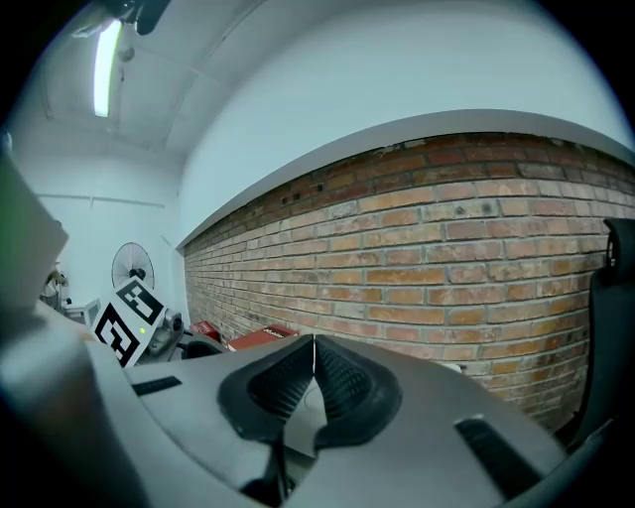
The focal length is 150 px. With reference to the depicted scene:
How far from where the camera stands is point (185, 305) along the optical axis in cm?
176.4

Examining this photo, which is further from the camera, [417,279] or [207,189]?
[207,189]

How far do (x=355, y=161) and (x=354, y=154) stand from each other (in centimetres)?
4.8

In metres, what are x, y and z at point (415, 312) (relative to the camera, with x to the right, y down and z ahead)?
(0.277, 0.157, 0.368)

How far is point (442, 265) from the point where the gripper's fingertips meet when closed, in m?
0.410

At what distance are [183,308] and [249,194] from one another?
2280 millimetres

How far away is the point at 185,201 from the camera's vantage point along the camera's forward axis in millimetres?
1387

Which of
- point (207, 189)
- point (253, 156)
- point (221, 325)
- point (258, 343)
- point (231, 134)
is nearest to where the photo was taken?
point (258, 343)

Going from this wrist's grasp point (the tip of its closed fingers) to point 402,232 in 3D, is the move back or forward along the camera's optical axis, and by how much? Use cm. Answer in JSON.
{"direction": "forward", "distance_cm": 28.7}

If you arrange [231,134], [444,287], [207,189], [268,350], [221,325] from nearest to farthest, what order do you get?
[268,350], [444,287], [231,134], [207,189], [221,325]

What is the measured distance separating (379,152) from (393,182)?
123mm

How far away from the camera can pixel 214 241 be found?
3.559ft

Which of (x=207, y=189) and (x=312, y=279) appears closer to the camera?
(x=312, y=279)

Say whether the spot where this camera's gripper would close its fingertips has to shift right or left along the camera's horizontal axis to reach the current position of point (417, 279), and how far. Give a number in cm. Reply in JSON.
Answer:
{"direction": "right", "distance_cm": 28.3}

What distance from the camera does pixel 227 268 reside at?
0.937 meters

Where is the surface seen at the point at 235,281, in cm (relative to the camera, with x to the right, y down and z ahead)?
(-51.9, 15.5, 87.3)

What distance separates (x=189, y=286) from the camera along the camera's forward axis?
1.662 m

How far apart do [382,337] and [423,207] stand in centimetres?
40.6

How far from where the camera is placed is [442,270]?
334 millimetres

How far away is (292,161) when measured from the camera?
43.9 cm

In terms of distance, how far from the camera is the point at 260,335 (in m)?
0.550

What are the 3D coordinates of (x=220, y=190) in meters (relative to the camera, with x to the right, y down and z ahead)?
(-0.568, -0.386, 0.747)

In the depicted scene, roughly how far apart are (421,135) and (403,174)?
0.126 m

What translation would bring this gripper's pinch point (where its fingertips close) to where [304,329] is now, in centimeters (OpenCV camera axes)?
(-4.9, 24.6, 46.9)

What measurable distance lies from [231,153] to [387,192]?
0.882m

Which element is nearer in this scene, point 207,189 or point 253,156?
point 253,156

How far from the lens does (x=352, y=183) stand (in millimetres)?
474
